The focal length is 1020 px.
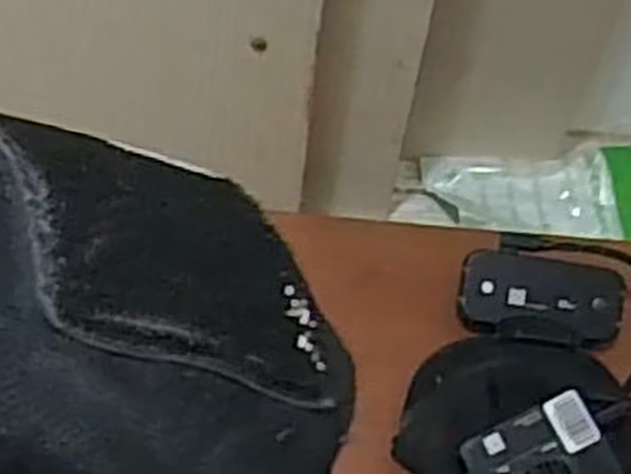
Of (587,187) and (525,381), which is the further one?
(587,187)

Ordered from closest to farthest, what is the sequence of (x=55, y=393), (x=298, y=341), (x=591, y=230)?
(x=55, y=393), (x=298, y=341), (x=591, y=230)

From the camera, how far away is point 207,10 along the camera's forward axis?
0.578 meters

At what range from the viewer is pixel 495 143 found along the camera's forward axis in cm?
81.3

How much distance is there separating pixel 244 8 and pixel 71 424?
19.21 inches

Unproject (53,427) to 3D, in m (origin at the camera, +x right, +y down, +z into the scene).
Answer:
(-0.029, 0.021, 0.112)

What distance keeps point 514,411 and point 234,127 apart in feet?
0.807

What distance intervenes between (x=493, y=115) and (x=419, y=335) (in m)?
0.206

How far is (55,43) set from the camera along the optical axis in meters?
0.600

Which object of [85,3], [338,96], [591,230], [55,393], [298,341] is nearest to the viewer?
[55,393]

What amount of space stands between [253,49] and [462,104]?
0.742 feet

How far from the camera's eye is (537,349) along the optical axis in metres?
0.656

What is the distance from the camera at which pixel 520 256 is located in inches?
26.94

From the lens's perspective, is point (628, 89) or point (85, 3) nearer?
point (85, 3)

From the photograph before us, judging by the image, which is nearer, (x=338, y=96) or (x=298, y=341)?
(x=298, y=341)

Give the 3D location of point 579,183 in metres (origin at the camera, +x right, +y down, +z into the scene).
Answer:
(0.209, -0.042, 0.818)

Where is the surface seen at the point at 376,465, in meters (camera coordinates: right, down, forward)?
(0.036, 0.138, 0.622)

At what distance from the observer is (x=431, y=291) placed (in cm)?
67.9

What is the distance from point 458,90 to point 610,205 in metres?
0.158

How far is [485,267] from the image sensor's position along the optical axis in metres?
0.677

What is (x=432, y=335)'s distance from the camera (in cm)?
67.0

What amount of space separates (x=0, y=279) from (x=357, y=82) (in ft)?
1.840

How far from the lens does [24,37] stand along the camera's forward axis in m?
0.597
